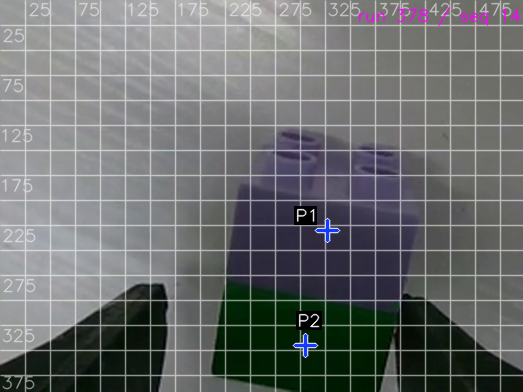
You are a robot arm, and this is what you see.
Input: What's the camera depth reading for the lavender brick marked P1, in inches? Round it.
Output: 5
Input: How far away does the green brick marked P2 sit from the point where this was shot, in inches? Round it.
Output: 5
